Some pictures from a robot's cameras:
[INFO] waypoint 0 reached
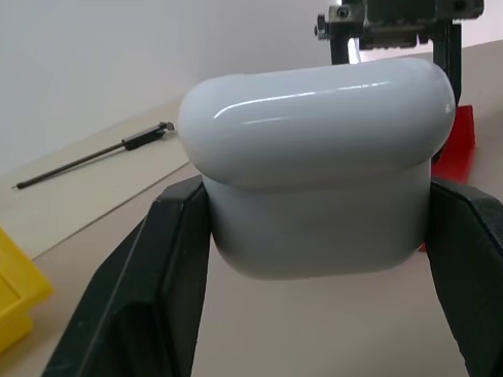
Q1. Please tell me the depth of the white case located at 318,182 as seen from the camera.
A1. 8.0 centimetres

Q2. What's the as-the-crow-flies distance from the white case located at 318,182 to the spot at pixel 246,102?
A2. 2.1 centimetres

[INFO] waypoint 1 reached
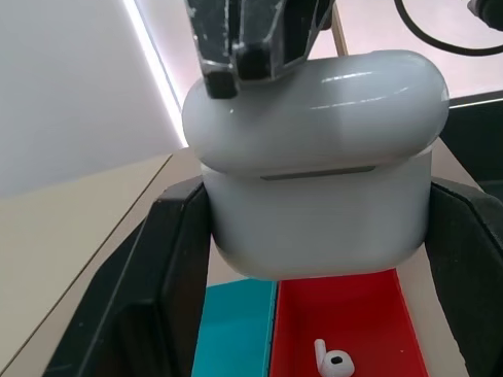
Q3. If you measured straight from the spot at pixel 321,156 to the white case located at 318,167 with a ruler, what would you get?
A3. 0.3 centimetres

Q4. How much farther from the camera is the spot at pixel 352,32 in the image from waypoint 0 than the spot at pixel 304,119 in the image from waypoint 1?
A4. 13.7 centimetres

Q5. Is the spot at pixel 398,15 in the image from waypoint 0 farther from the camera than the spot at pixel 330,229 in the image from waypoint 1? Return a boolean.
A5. true

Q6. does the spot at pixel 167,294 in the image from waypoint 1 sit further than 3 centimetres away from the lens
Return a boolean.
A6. true

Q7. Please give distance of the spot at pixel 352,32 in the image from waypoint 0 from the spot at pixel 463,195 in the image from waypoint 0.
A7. 15.7 centimetres

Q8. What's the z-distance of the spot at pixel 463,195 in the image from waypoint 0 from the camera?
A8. 7.6 centimetres

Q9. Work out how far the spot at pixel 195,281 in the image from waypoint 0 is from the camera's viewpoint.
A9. 8.1 centimetres

